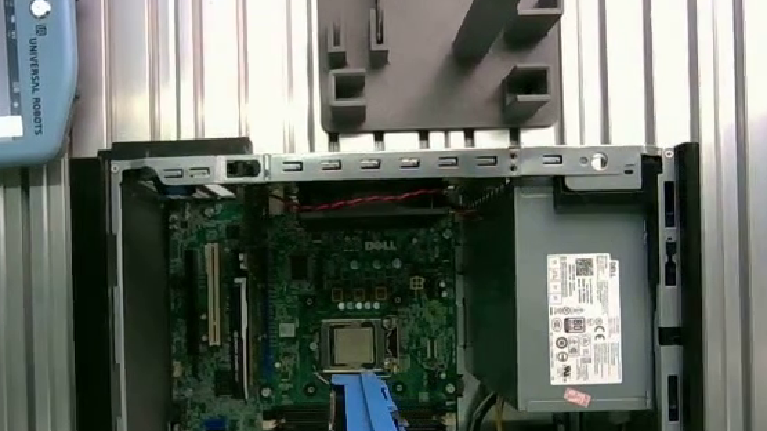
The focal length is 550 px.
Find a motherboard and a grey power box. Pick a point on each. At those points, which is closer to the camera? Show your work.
Motherboard: at (289, 299), depth ≈ 46.5 cm
Grey power box: at (563, 301), depth ≈ 32.2 cm
Depths: 32.2 < 46.5
Closer to the camera: grey power box
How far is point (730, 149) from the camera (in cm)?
47.5
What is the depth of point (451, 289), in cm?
46.3
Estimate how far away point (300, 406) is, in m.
0.462
